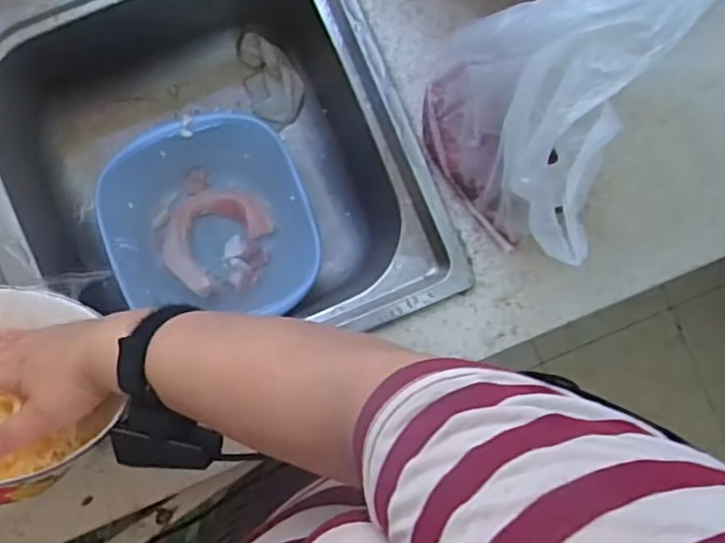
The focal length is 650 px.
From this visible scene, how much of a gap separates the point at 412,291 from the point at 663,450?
341 mm

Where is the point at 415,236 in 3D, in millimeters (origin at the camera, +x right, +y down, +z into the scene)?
(44, -30, 580)

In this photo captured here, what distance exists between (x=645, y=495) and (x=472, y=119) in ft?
1.226

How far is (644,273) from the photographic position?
0.600 m

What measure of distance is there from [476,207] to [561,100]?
6.01 inches

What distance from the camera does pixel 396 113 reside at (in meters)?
0.566

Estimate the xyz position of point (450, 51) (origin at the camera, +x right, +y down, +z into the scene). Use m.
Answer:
(0.070, -0.180, 0.547)

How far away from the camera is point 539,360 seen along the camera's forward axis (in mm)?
1434

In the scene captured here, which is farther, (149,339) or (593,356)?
(593,356)

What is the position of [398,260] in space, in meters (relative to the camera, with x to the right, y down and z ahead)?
(0.029, -0.010, 0.585)

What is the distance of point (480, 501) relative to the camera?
0.234 m

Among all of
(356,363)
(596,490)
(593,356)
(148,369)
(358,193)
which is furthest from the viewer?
(593,356)

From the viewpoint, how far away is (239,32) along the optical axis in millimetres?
700

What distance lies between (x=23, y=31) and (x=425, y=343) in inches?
17.36

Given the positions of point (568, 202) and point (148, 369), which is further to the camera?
point (568, 202)

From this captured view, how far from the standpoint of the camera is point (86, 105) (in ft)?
2.227

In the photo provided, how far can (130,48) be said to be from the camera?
68.3 cm

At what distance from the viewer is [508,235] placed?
572 millimetres

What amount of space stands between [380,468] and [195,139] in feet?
1.496

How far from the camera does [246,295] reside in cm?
67.2

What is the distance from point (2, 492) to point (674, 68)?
62.4 centimetres

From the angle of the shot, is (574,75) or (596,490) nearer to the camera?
(596,490)

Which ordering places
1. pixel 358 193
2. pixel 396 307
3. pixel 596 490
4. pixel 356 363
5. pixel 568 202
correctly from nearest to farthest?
pixel 596 490
pixel 356 363
pixel 568 202
pixel 396 307
pixel 358 193
